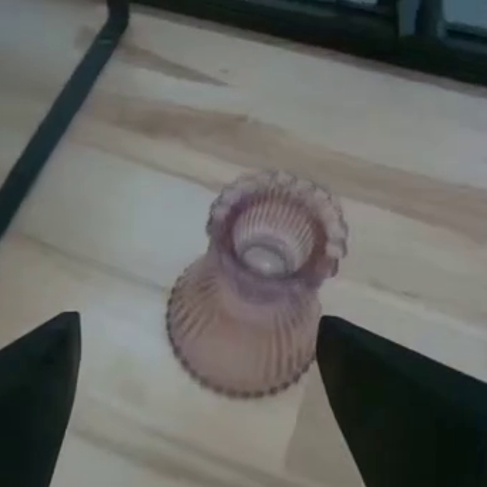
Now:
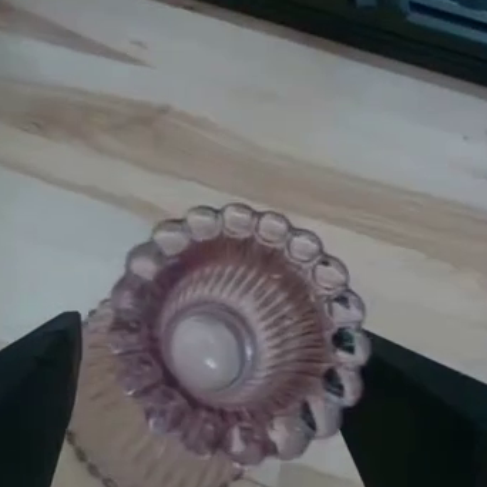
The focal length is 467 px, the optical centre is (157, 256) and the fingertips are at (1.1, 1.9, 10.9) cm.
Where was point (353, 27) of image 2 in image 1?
[401, 51]
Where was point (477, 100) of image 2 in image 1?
out of view
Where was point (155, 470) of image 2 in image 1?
[236, 363]
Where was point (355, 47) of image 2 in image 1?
[404, 67]
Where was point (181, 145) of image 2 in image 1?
[256, 144]
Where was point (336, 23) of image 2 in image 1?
[386, 49]
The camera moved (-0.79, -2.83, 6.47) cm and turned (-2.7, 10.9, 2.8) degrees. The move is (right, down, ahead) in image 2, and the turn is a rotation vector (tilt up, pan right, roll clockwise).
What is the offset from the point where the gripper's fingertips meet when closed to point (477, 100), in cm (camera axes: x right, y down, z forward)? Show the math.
Match in image 1: out of view, so can't triangulate
Depth by eye ≈ 21.2 cm
Right of the camera ≈ 14.7 cm
Down from the camera ≈ -7.2 cm
From the fingertips = (right, down, depth) − fingertips = (14.7, -7.2, 21.2) − (1.1, 1.9, 10.9) = (13.6, -9.1, 10.3) cm
Between the fingers? no
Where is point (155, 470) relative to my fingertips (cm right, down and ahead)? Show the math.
Match in image 1: (236, 363)
Lens distortion: small
Corrected for the turn = (236, 363) rotated by (2.7, -10.9, -2.8) degrees = (151, 337)
Disparity in y = 337 − 470 = -133 px
Pixels from centre = 337 − 256 = 81 px
Depth = (focal length × move down − pixels from centre × move ahead) / disparity = (467 × (-2.83) − 81 × 6.47) / (-133) = (-1321.61 − 524.07) / (-133) = -1845.68 / (-133) = 13.9 cm
Right of the camera = (x − centre x) × depth / focal length = (155 − 157) × 13.9 / 467 = -0.1 cm
Down from the camera = (y − centre y) × depth / focal length = (470 − 256) × 13.9 / 467 = 6.4 cm
From the fingertips = (right, down, depth) − fingertips = (-0.1, 6.4, 13.9) − (1.1, 1.9, 10.9) = (-1.2, 4.5, 3.0) cm
Between the fingers? no
